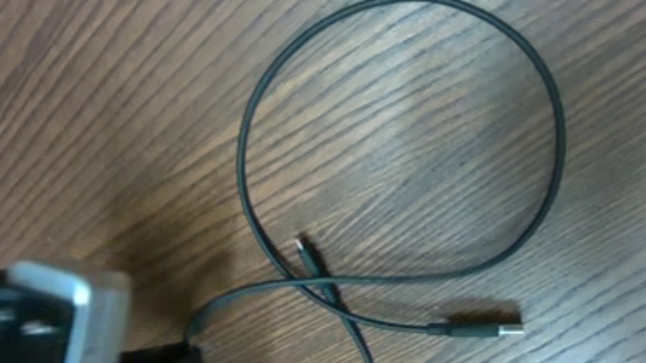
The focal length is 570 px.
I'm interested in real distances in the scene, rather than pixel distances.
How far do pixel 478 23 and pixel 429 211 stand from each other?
9.3cm

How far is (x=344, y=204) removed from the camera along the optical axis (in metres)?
0.297

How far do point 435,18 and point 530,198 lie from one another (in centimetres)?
9.7

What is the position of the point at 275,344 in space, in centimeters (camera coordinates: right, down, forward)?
(-2.7, 9.7, 33.2)

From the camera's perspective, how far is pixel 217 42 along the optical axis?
296 mm

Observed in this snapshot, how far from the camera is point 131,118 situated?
1.056 feet

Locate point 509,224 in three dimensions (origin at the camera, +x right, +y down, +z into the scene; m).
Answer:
(0.094, 0.022, 0.274)

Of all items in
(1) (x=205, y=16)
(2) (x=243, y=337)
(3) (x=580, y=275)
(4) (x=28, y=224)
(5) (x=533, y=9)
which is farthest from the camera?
(4) (x=28, y=224)

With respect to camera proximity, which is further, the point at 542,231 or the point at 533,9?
the point at 542,231

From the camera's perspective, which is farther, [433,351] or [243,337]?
[243,337]

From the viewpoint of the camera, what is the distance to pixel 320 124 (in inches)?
11.42

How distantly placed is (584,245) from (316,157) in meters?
0.142

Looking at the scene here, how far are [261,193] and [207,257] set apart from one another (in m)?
0.054

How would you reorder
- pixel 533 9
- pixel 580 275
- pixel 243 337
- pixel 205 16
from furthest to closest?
1. pixel 243 337
2. pixel 205 16
3. pixel 580 275
4. pixel 533 9

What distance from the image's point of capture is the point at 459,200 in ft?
0.913

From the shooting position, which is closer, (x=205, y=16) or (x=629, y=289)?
(x=629, y=289)

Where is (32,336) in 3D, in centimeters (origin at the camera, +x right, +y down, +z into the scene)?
(-10.7, 5.8, 21.7)

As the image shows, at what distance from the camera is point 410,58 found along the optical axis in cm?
26.9

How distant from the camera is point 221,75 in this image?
30.0 cm

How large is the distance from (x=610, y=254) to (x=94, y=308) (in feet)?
0.763

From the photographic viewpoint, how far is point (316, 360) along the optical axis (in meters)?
0.326

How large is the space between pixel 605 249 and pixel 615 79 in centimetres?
8.2

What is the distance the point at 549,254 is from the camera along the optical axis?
0.271 meters
